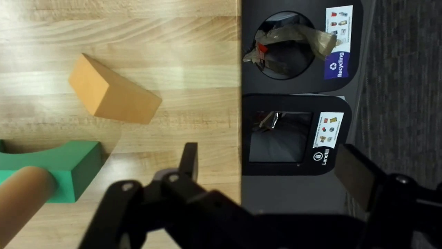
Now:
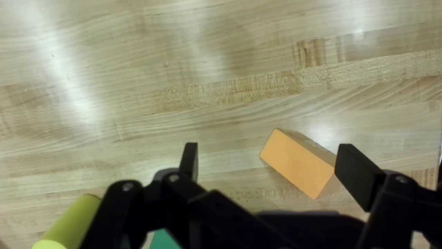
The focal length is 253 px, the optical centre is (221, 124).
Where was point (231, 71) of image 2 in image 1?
out of view
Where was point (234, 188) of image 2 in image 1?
[47, 113]
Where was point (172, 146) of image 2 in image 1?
out of view
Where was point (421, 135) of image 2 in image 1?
[221, 74]
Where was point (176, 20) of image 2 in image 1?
out of view
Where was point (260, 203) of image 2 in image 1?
[75, 131]
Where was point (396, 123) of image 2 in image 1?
[197, 60]
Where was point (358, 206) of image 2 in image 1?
[171, 141]
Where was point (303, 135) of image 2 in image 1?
[110, 63]
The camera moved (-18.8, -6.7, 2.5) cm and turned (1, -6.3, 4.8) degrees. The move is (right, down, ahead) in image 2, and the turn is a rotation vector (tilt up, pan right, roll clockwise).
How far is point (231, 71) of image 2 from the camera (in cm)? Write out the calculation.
Match in image 1: out of view, so can't triangulate
Estimated depth ≈ 25.8 cm
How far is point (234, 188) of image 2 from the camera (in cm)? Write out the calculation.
Match in image 1: (47, 113)
Lens distortion: small
With the camera's turn undone = (47, 113) rotated by (-1, 6.3, -4.8) degrees = (85, 131)
Shift in x = 85 - 234 = -149 px
Pixels from centre = 85 - 221 = -136 px
Depth = (focal length · move right - pixels from centre · move ahead) / shift = (253 · (-18.8) - (-136) · 2.5) / (-149) = (-4756.4 - (-340)) / (-149) = -4416.4 / (-149) = 29.6 cm
